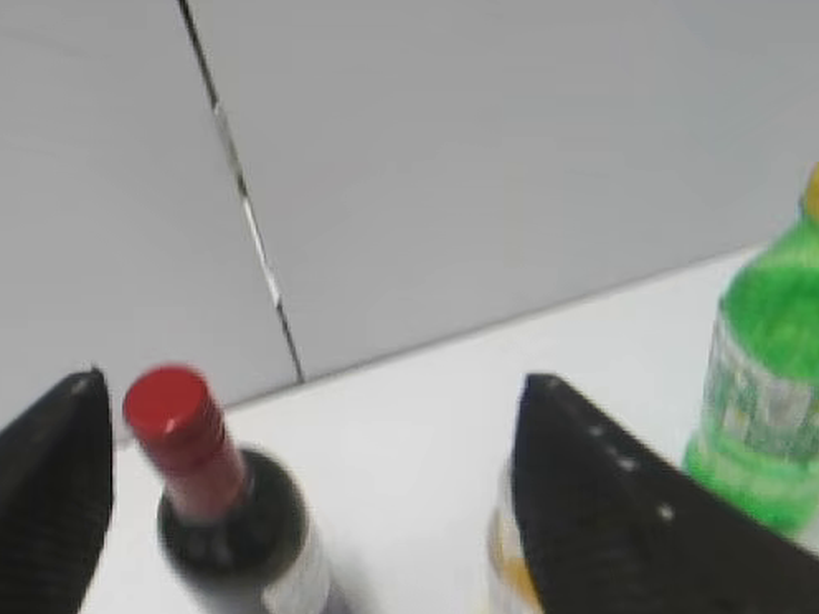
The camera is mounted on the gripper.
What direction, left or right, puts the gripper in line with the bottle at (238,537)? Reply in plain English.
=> Left, judging by the image.
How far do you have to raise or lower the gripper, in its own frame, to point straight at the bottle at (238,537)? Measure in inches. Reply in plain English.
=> For the arm to point straight at the bottle at (238,537), its up/down shift in the tool frame is 5.8 inches down.
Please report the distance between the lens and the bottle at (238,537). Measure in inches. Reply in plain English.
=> The camera is 12.1 inches from the bottle at (238,537).
